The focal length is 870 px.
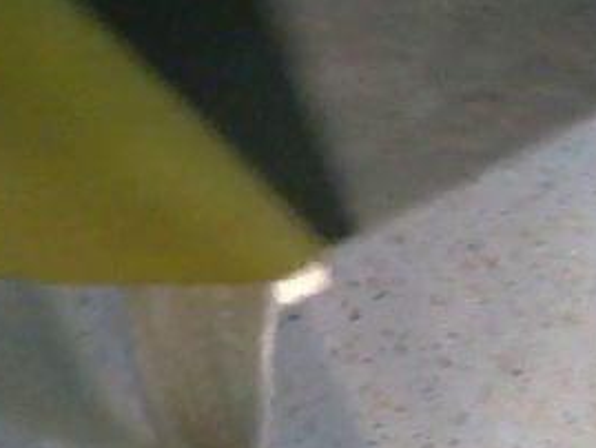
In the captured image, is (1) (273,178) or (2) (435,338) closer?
(1) (273,178)

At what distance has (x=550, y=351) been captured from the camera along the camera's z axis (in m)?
0.304

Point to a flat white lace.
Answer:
(213,378)

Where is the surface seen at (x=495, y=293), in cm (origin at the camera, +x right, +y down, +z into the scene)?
(6.7, 2.4, 30.3)

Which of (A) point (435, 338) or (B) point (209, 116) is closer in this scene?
(B) point (209, 116)

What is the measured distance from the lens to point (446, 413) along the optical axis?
28.1 centimetres

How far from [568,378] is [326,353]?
0.090m

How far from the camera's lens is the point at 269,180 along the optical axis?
4.8 centimetres

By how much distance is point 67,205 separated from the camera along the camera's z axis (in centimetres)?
4.6

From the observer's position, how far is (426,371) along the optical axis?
283mm

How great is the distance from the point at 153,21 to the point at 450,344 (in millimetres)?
264

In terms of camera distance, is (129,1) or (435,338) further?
(435,338)

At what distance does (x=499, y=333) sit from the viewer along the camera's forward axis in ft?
0.979

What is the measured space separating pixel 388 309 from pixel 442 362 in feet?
0.081

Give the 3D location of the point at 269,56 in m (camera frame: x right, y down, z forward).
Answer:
(-0.001, -0.008, 0.042)

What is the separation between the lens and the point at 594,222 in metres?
0.330

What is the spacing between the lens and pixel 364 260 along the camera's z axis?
0.943 ft

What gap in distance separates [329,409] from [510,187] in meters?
0.111
